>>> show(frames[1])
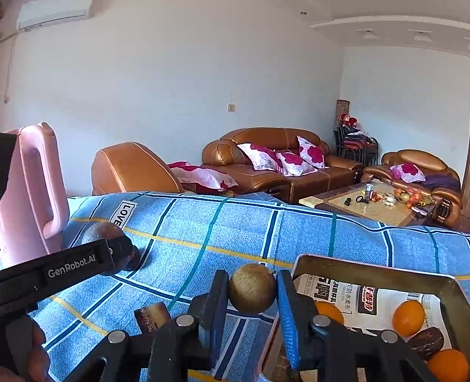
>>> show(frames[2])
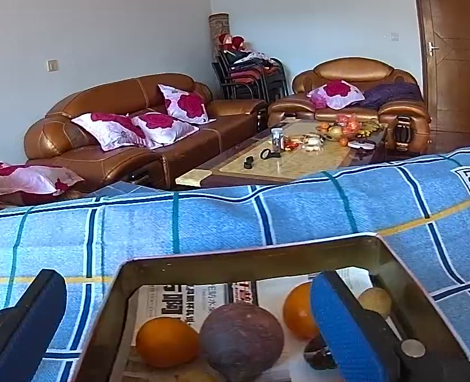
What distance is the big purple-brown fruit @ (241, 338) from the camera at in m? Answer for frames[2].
0.18

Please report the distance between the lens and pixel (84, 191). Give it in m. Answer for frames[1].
1.89

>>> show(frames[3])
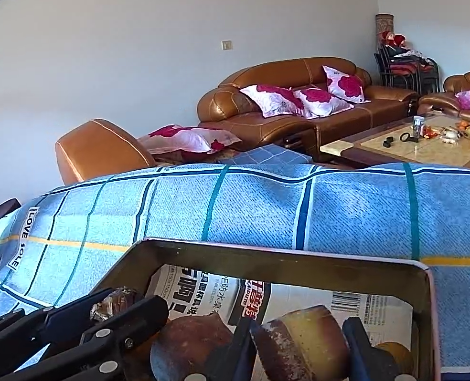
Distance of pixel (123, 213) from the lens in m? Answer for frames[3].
0.28

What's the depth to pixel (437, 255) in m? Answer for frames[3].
0.15

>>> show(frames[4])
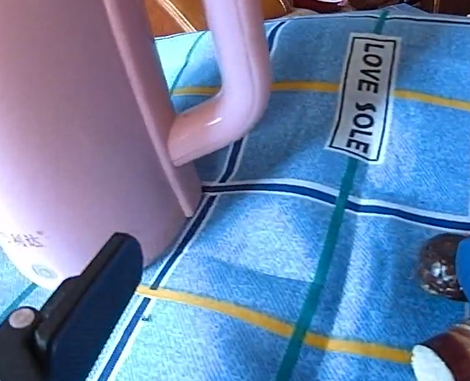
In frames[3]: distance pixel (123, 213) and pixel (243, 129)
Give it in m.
1.73

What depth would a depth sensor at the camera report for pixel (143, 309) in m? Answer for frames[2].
0.25

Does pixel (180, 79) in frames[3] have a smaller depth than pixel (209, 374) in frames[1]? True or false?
false

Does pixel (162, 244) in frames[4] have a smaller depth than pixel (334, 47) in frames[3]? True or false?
true

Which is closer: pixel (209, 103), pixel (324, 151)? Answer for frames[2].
pixel (324, 151)

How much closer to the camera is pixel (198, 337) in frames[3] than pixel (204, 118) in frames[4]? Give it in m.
0.06

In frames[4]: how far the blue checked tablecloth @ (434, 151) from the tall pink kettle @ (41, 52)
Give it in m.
0.21

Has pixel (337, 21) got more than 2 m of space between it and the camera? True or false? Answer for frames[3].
true

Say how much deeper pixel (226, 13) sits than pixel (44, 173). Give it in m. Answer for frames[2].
2.89

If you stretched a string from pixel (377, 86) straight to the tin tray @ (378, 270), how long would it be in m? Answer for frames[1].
4.50

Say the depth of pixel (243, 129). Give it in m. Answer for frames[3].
1.95

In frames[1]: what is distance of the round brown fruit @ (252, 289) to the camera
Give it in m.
0.11

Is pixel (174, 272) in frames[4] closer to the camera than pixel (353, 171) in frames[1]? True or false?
true

